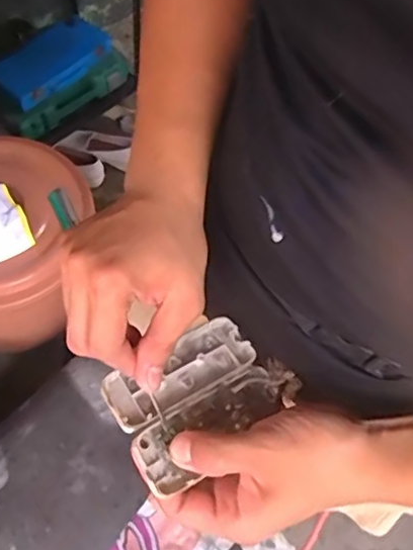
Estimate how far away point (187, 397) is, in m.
0.38
